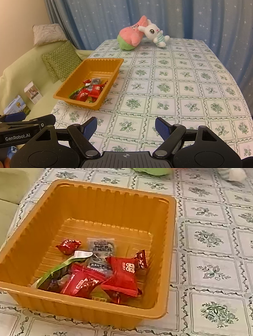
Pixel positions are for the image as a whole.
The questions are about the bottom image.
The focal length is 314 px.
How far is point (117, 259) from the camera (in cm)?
42.0
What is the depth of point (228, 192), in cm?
68.1
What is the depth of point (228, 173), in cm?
70.9
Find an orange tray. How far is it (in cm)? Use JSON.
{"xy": [167, 236], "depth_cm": 43.4}
